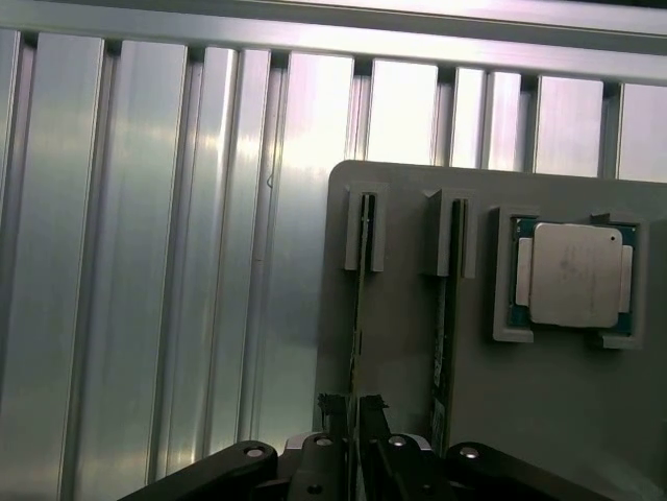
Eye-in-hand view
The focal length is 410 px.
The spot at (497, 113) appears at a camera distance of 19 cm.
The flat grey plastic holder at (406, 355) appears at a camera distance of 18 cm.
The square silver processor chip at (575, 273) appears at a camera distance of 17 cm.
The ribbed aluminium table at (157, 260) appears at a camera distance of 19 cm.
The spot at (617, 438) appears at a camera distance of 18 cm.
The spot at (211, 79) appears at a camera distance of 19 cm.
